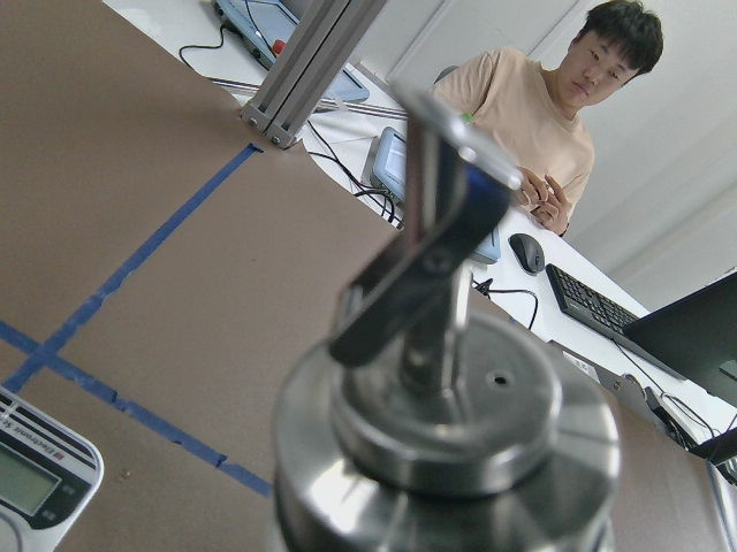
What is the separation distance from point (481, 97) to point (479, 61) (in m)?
0.101

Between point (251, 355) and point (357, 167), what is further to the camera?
point (357, 167)

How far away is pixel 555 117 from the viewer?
4.842 ft

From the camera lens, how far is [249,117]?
611 millimetres

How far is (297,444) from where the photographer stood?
13.5 cm

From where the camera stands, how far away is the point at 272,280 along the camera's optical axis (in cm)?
48.5

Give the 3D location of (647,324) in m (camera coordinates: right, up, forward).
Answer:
(0.428, -0.078, 0.820)

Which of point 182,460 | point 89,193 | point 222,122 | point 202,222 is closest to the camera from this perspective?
point 182,460

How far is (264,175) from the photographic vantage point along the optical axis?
0.578 metres

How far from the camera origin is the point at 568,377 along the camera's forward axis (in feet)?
0.478

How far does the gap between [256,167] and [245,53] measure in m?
0.482

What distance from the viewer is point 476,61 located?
4.772 ft

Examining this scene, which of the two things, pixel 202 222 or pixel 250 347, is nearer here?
pixel 250 347

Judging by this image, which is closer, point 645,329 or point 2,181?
point 2,181

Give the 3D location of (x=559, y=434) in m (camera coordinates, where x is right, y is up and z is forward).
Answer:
(0.047, -0.040, 0.134)

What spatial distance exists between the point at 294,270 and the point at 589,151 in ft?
4.309

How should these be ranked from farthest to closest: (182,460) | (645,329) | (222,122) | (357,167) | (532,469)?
(357,167) → (645,329) → (222,122) → (182,460) → (532,469)

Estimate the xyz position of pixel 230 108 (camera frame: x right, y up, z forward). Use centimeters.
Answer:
(-16.1, 19.2, 61.7)

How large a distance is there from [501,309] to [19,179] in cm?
56.4

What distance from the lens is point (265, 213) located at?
54.0cm

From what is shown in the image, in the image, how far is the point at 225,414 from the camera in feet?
1.218

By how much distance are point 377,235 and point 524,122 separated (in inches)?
38.36

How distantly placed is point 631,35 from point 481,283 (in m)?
0.802
